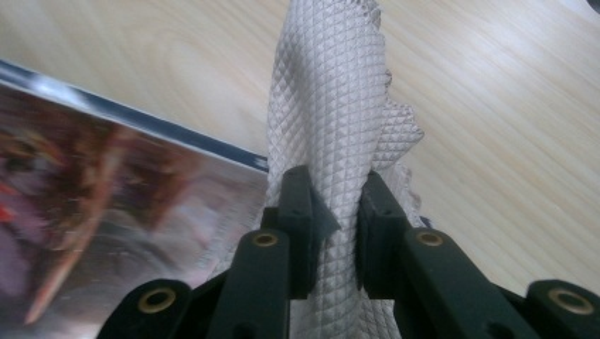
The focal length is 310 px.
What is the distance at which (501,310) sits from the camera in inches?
1.89

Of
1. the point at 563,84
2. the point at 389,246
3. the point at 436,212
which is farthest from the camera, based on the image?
the point at 563,84

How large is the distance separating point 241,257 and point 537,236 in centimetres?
16.5

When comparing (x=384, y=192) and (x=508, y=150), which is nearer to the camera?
(x=384, y=192)

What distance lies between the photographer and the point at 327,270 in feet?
0.260

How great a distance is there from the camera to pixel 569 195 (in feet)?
0.543

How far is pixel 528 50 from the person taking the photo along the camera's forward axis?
20.0 cm

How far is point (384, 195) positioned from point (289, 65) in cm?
4.9

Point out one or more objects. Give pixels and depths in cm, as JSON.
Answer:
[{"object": "cloth", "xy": [333, 106], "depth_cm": 8.6}]

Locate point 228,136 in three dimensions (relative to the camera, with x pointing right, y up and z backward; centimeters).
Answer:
(-3.9, 1.8, -16.7)

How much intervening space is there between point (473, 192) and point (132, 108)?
195 mm

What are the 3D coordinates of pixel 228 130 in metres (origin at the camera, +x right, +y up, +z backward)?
(-0.039, 0.021, -0.169)

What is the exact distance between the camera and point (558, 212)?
0.162 metres

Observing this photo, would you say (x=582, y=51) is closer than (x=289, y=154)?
No

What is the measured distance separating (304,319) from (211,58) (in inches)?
6.34

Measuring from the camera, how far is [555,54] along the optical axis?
0.199 m

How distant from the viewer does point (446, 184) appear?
166 mm

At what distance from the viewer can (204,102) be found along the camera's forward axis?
0.573 ft
